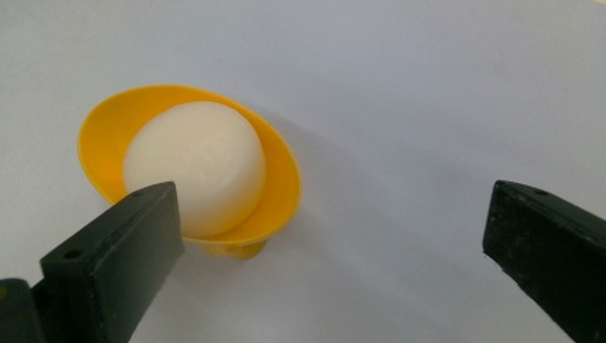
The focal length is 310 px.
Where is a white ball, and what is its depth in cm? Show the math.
Pixel: (195, 147)
Opposite edges: (148, 122), (252, 207)
Span in pixels = √((252 - 148)² + (207 - 122)²) = 134 px
Real span ≈ 6.8 cm
Distance = focal length · real span / span in pixels = 310 · 6.8 / 134 = 15.7 cm
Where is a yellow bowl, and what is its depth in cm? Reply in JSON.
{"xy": [115, 122], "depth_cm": 17.7}
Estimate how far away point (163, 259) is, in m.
0.082
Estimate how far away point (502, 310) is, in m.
0.159
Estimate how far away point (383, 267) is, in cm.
17.3
